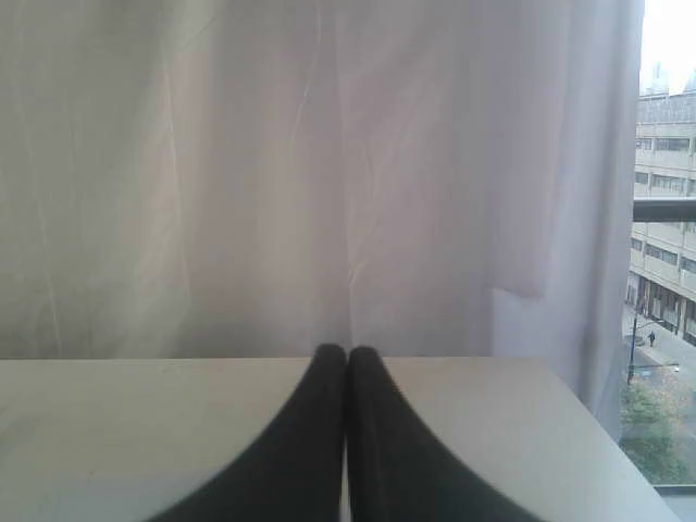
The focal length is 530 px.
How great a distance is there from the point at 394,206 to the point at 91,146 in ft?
1.478

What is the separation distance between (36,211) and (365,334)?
853 millimetres

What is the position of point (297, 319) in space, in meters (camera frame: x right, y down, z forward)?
(-0.075, 0.124, 0.824)

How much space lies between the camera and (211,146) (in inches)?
30.59

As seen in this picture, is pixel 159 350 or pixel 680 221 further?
pixel 680 221

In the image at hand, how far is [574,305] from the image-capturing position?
838 millimetres

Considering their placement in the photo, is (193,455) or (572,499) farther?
(193,455)

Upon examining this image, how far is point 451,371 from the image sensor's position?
0.733 m

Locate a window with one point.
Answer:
(663, 273)

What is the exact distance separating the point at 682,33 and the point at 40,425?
130.1 cm

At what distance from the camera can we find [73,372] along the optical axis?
0.752 metres

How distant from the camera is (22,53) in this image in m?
0.768

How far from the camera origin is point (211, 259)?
2.660 ft

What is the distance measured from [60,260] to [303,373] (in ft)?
2.808

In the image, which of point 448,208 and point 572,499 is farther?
point 448,208

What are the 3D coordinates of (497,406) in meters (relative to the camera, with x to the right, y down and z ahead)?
(0.179, 0.199, 0.639)

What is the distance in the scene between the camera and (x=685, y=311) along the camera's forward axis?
2404mm

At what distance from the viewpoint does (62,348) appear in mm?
861
